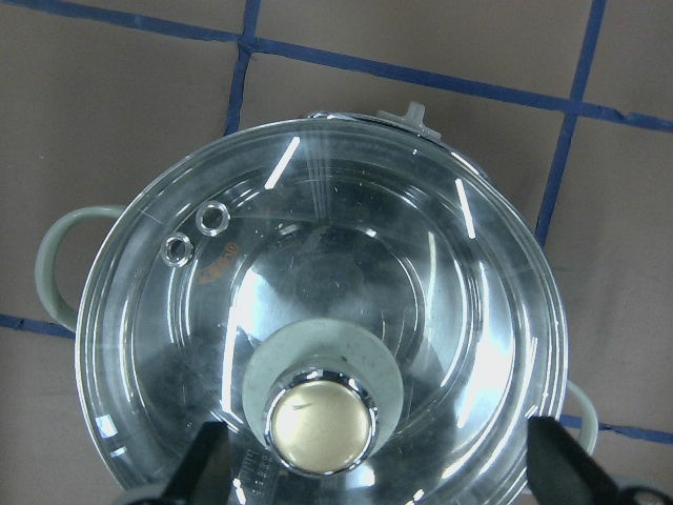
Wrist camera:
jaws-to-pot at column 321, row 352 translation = 0.019m left, 0.014m up and 0.041m forward
